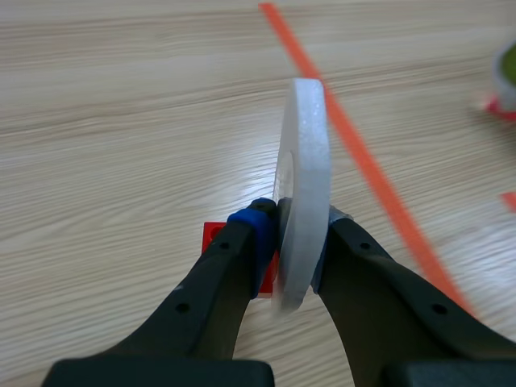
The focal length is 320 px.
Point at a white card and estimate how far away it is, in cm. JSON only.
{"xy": [303, 177], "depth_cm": 10.7}
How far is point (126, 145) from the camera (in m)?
0.252
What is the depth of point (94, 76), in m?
0.284
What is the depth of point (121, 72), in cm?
29.1
